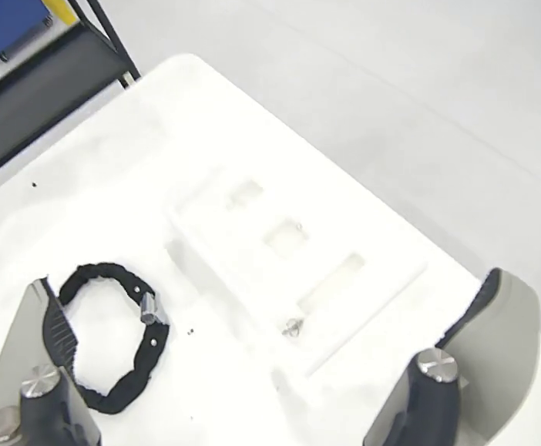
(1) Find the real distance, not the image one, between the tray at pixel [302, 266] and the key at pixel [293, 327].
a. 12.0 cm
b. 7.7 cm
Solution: b.
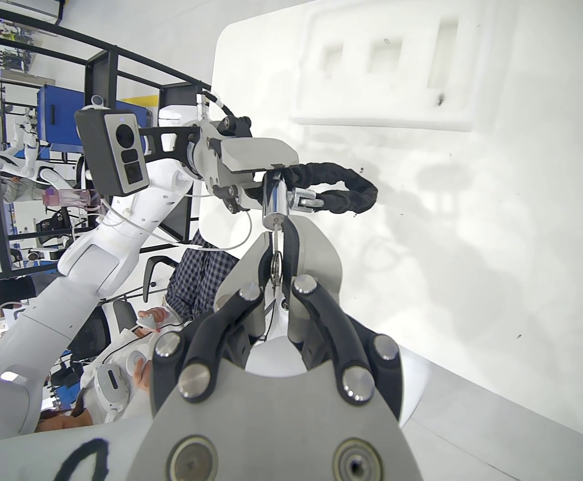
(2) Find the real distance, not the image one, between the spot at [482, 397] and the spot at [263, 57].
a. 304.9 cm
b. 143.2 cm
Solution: b.
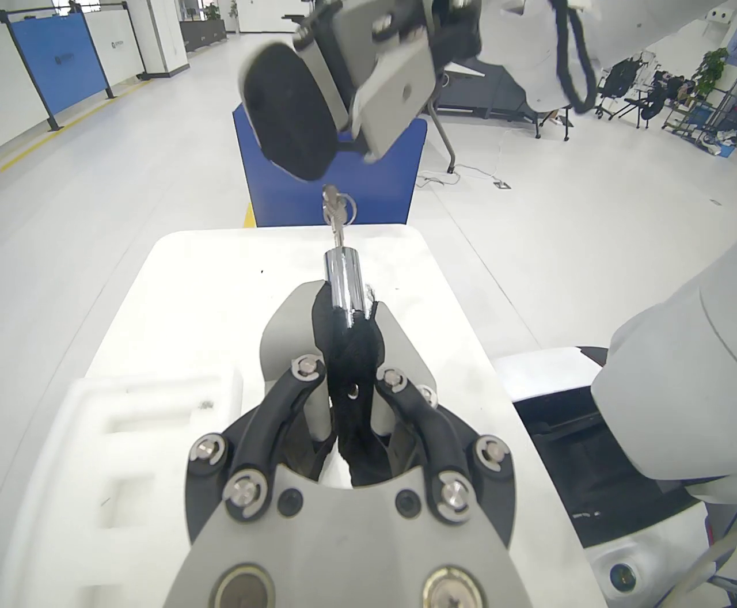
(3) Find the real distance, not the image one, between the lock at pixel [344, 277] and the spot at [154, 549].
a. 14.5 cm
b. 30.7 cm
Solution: b.
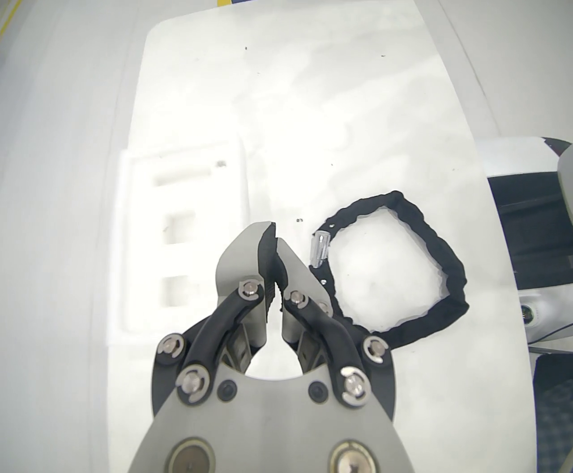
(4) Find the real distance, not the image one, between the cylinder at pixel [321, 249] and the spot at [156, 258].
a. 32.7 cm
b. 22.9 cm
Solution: b.
